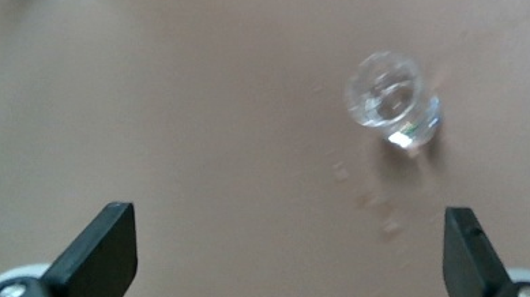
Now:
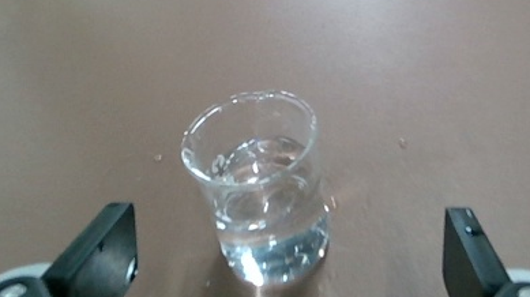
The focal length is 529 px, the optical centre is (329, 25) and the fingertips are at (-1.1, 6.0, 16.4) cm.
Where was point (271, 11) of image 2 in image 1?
out of view
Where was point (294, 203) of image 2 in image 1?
[414, 99]
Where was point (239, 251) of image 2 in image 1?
[395, 138]
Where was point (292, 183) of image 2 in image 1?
[407, 88]
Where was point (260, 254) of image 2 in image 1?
[407, 136]
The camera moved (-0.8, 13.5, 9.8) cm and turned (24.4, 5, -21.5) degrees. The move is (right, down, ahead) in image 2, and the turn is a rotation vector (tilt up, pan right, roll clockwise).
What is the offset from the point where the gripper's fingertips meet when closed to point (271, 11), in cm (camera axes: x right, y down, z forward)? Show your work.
In image 1: out of view, so can't triangulate
Estimated depth ≈ 37.5 cm
Right of the camera = (x - centre x) * depth / focal length = (271 - 329) * 37.5 / 529 = -4.1 cm
Down from the camera = (y - centre y) * depth / focal length = (11 - 25) * 37.5 / 529 = -1.0 cm
From the fingertips = (right, down, depth) - fingertips = (-4.1, -1.0, 37.5) - (-1.1, 6.0, 16.4) = (-3.0, -7.0, 21.1) cm
If I closed now, would that point be between the fingertips? no
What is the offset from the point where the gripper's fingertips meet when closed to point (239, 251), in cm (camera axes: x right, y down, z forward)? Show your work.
In image 1: (395, 138)
Lens distortion: small
With the camera's turn undone = (395, 138) rotated by (-24.4, -5, 21.5) degrees = (254, 421)
Disparity in y = 421 - 251 = 170 px
Pixels from centre = 421 - 25 = 396 px
Depth = (focal length * move down - pixels from centre * move ahead) / disparity = (529 * 13.5 - 396 * 9.8) / 170 = (7141.5 - 3880.8) / 170 = 3260.7 / 170 = 19.2 cm
Right of the camera = (x - centre x) * depth / focal length = (239 - 329) * 19.2 / 529 = -3.3 cm
Down from the camera = (y - centre y) * depth / focal length = (251 - 25) * 19.2 / 529 = 8.2 cm
From the fingertips = (right, down, depth) - fingertips = (-3.3, 8.2, 19.2) - (-1.1, 6.0, 16.4) = (-2.2, 2.2, 2.8) cm
If I closed now, would that point be between the fingertips? no
